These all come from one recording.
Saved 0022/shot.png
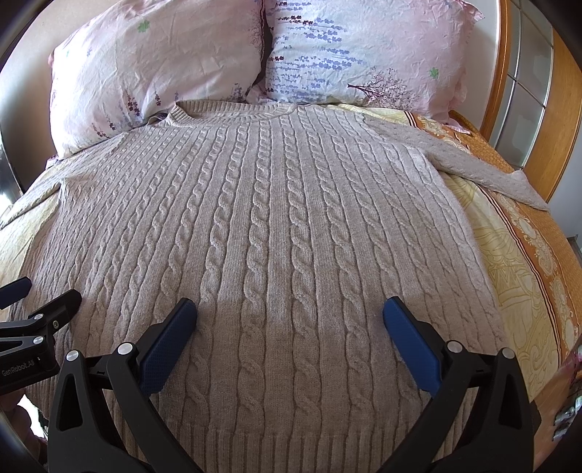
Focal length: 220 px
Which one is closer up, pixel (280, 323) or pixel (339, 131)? Pixel (280, 323)
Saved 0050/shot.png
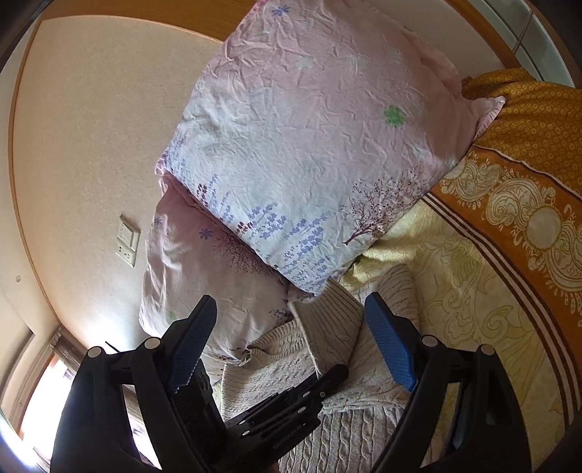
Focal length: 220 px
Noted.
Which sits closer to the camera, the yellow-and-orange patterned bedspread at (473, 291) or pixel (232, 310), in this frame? The yellow-and-orange patterned bedspread at (473, 291)
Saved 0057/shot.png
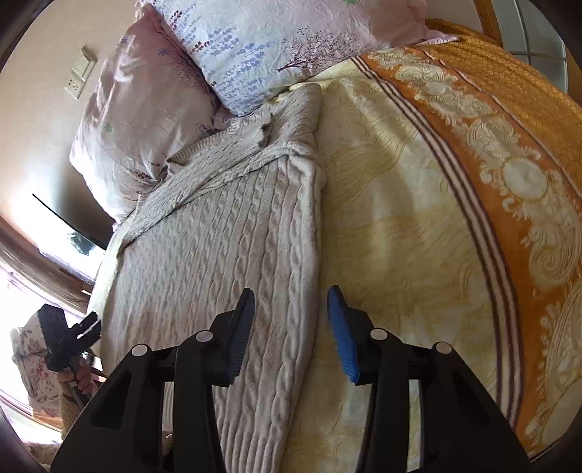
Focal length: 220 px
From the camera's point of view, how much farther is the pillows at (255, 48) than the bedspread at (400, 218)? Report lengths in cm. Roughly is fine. Approximately 14 centimeters
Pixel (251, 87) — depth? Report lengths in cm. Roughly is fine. Approximately 33 centimeters
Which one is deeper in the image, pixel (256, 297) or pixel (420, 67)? Pixel (420, 67)
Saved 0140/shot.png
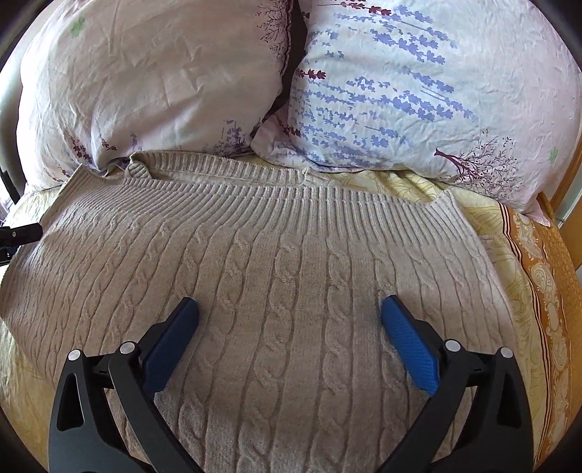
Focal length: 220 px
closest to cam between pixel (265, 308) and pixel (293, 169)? Pixel (265, 308)
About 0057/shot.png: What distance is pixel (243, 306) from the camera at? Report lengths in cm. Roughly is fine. Approximately 10 centimeters
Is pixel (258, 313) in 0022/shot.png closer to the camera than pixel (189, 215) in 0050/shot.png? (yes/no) Yes
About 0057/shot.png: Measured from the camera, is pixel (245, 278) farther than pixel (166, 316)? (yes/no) No
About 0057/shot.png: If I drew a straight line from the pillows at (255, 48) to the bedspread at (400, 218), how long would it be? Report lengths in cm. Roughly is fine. Approximately 34 centimeters
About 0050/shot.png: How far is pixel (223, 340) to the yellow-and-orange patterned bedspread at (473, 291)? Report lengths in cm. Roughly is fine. Approximately 45 centimeters
